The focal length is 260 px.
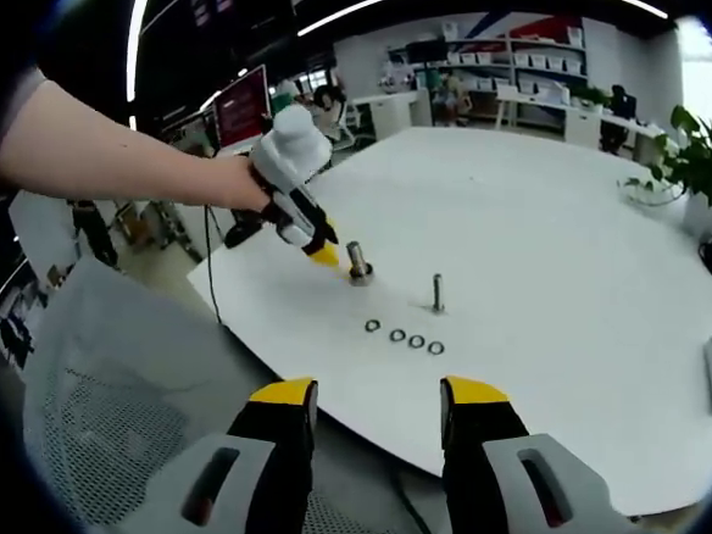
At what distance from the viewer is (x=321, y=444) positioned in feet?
0.73

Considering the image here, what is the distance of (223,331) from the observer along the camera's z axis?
38.5 cm

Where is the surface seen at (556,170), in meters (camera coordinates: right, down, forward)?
(0.572, -0.282, 0.537)

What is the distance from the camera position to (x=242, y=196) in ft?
0.80

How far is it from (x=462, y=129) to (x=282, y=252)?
979 millimetres

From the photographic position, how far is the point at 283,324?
0.36m

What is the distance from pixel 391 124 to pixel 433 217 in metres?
3.31

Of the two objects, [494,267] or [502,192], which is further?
[502,192]

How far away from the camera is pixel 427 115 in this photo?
3.42 m

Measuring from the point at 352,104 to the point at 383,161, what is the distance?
342.2cm

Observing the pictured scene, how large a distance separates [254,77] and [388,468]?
3.111 feet

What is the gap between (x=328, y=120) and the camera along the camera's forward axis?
7.264 ft

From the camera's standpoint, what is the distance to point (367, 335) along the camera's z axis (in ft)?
1.02

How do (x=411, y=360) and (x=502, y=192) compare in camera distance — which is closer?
(x=411, y=360)

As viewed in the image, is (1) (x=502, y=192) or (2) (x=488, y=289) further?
(1) (x=502, y=192)

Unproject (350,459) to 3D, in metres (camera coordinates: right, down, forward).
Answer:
(-0.008, 0.191, 0.205)

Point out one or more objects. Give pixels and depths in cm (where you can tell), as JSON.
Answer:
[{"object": "time", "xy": [404, 337], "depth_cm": 29.7}, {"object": "stud", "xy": [357, 265], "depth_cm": 36.3}, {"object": "bare forearm", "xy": [117, 170]}]

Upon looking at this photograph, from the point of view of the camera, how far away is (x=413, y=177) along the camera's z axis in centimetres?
64.2
